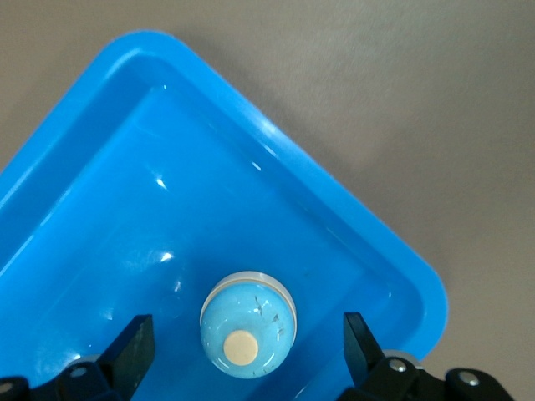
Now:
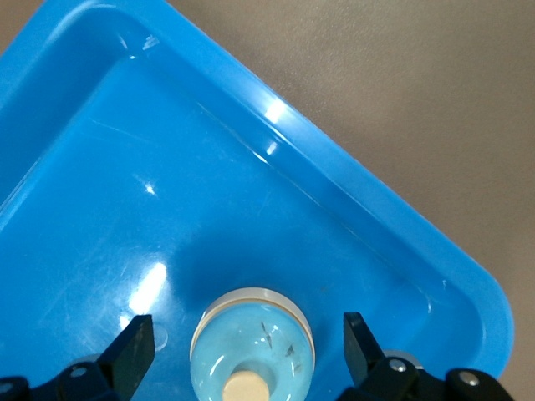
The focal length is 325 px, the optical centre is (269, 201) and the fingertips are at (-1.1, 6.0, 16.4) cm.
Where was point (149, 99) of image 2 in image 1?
[174, 120]
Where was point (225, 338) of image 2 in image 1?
[227, 308]
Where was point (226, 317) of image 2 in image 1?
[229, 292]
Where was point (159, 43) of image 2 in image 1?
[185, 80]
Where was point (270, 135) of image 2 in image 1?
[266, 154]
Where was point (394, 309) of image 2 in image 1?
[362, 292]
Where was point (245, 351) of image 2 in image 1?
[241, 317]
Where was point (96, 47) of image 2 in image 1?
[137, 81]
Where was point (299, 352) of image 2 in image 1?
[283, 320]
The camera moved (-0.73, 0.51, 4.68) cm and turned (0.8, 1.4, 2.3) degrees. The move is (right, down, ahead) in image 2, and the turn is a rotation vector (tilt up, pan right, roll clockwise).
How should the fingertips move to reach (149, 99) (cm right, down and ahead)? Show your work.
In image 1: (174, 120)
Lens distortion: small
With the camera's turn undone = (174, 120) rotated by (-0.8, -1.4, -2.3) degrees = (163, 128)
Shift in y = 128 - 99 = 29 px
Pixels from centre = 128 - 201 = -73 px
Depth = (focal length * move down - pixels from centre * move ahead) / shift = (325 * 0.51 - (-73) * 4.68) / 29 = (165.75 - (-341.64)) / 29 = 507.39 / 29 = 17.5 cm
Right of the camera = (x - centre x) * depth / focal length = (149 - 269) * 17.5 / 325 = -6.5 cm
Down from the camera = (y - centre y) * depth / focal length = (99 - 201) * 17.5 / 325 = -5.5 cm
Offset = (right, down, depth) - fingertips = (-6.5, -5.5, 17.5) - (-1.1, 6.0, 16.4) = (-5.4, -11.5, 1.1) cm
If I closed now, would that point be between the fingertips? no
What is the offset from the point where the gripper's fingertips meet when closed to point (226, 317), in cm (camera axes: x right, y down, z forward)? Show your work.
In image 1: (229, 292)
Lens distortion: small
With the camera's turn undone = (229, 292) rotated by (-0.8, -1.4, -2.3) degrees = (225, 299)
Shift in y = 299 - 317 = -18 px
Pixels from centre = 299 - 201 = 98 px
Depth = (focal length * move down - pixels from centre * move ahead) / shift = (325 * 0.51 - 98 * 4.68) / (-18) = (165.75 - 458.64) / (-18) = -292.89 / (-18) = 16.3 cm
Right of the camera = (x - centre x) * depth / focal length = (226 - 269) * 16.3 / 325 = -2.2 cm
Down from the camera = (y - centre y) * depth / focal length = (317 - 201) * 16.3 / 325 = 5.8 cm
Offset = (right, down, depth) - fingertips = (-2.2, 5.8, 16.3) - (-1.1, 6.0, 16.4) = (-1.1, -0.2, -0.1) cm
If I closed now, would that point be between the fingertips? yes
